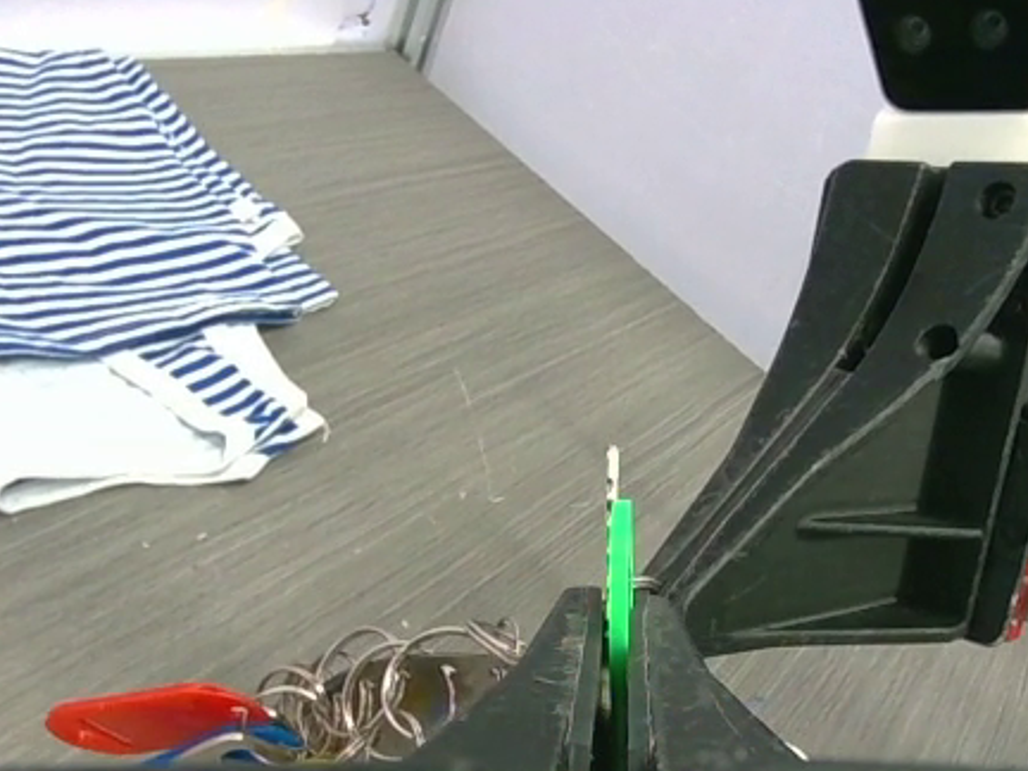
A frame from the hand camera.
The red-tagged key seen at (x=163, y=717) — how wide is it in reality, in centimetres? 2.2 cm
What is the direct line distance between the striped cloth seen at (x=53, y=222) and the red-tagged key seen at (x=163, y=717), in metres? 0.269 m
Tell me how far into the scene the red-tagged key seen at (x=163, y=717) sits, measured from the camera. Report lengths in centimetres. 32.1 cm
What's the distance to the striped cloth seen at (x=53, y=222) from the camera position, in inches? 17.5 in
